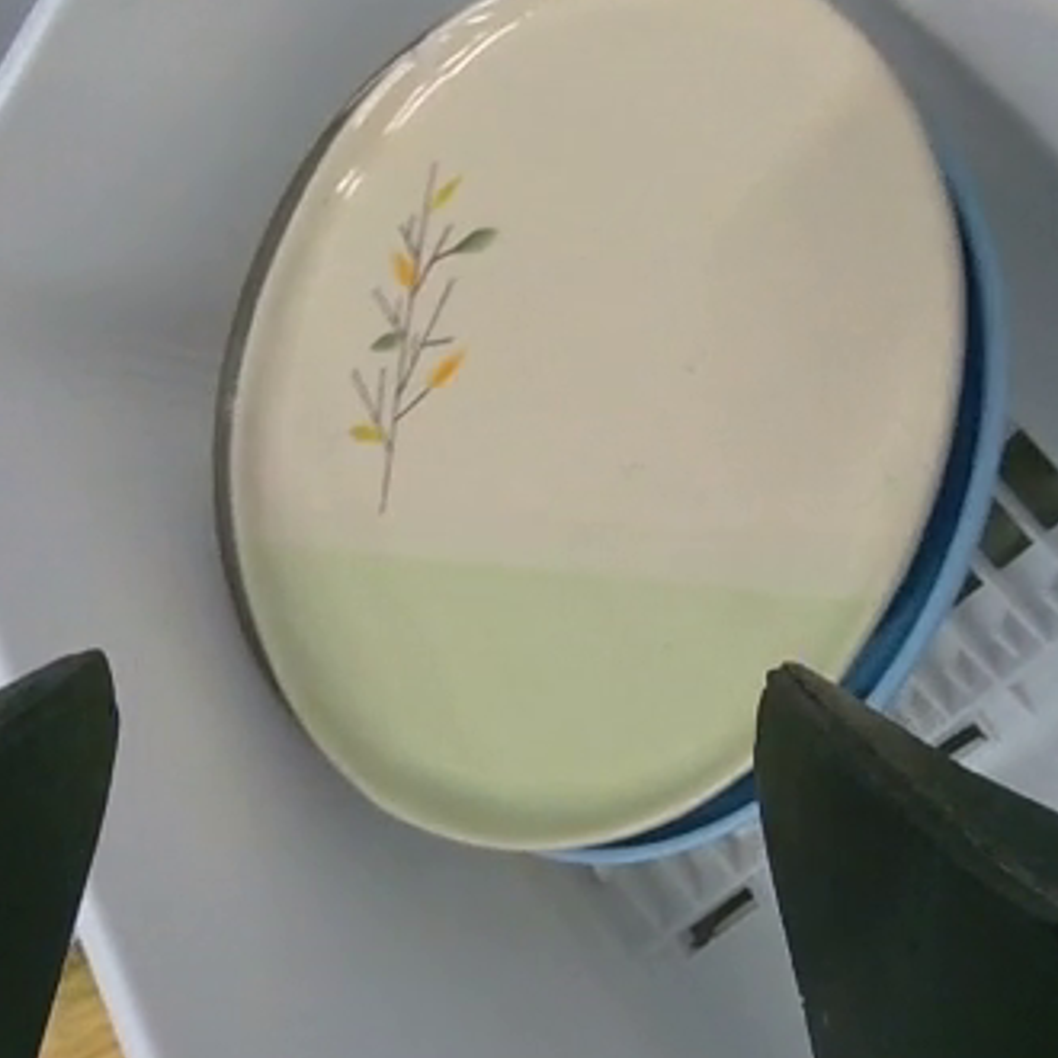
### Please tell me whether the cream sprig plate near (x=607, y=386) or the blue plate near (x=982, y=447) is farther from the camera.
the cream sprig plate

### Can you estimate how wide the cream sprig plate near (x=607, y=386) actually is (inches)?
about 8.2 inches

### In the actual world, the blue plate near (x=982, y=447) is how far from the cream sprig plate near (x=607, y=386) (inches)?
about 3.4 inches

### If I'm looking through this camera, how far away is the plastic bin near (x=46, y=222) (inches)?
about 14.7 inches

